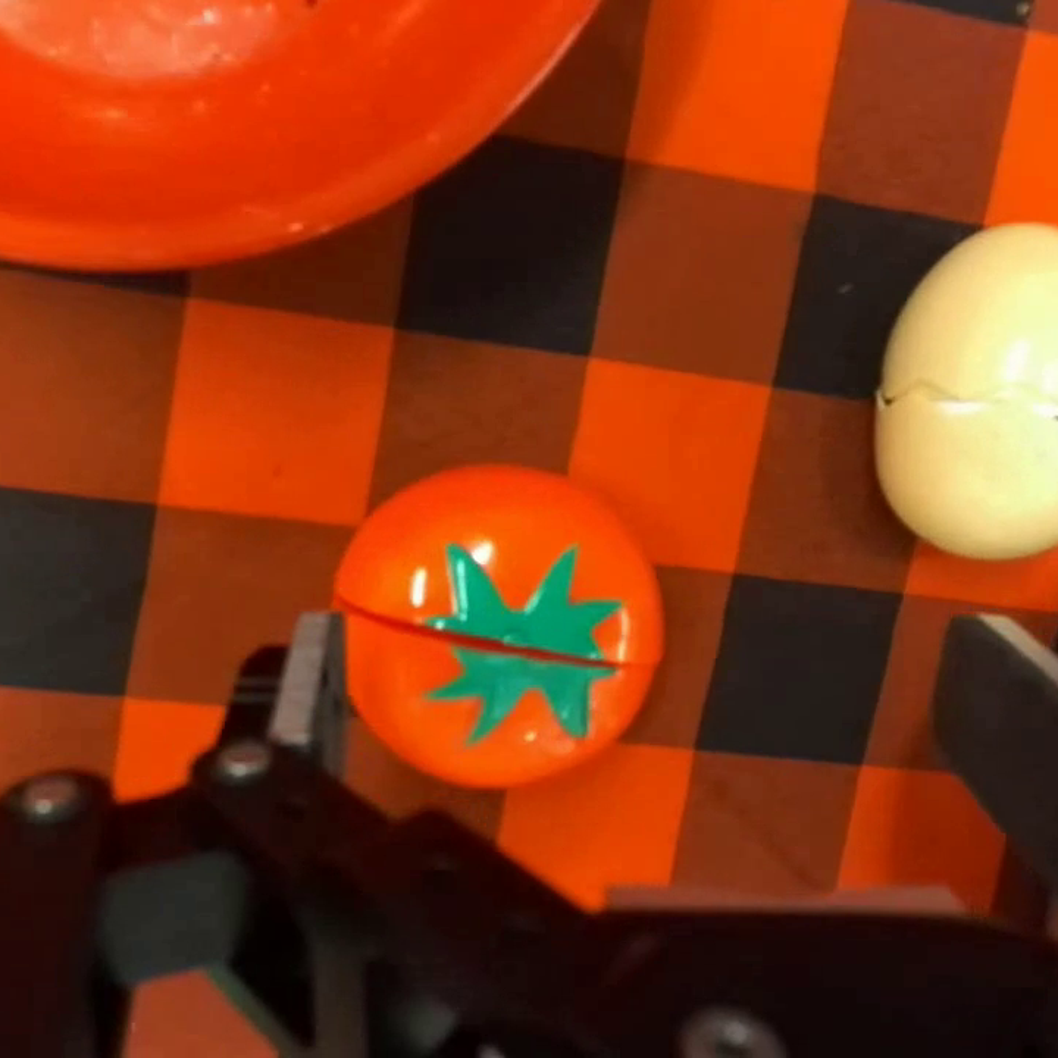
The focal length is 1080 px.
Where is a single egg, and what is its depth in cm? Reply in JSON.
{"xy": [1008, 390], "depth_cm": 19.2}
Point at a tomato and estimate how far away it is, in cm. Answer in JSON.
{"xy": [503, 626], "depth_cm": 18.4}
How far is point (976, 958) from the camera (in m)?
0.09
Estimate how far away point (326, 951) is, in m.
0.10
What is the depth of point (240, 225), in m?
0.16
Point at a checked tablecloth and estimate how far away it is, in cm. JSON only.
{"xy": [44, 587], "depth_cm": 21.0}
